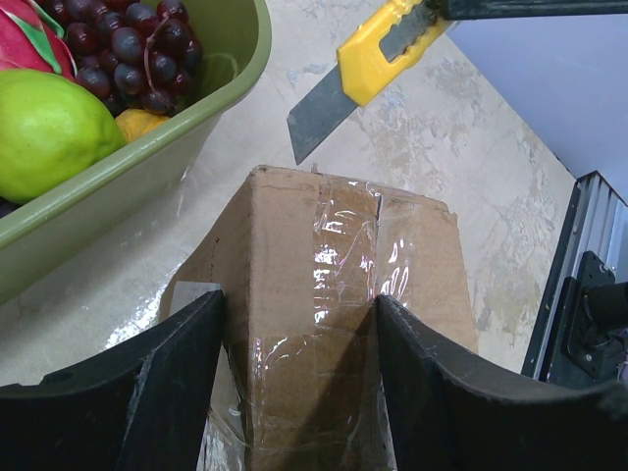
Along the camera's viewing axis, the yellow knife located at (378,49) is 13 centimeters out.
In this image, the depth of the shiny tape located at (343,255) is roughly 14 centimeters.
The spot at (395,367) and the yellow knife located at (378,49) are 10 centimeters apart.
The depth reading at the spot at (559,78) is 64 centimeters.
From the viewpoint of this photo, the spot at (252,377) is 11 centimeters away.
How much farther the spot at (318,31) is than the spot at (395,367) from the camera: 38 centimeters.
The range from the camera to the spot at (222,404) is 13 centimeters.
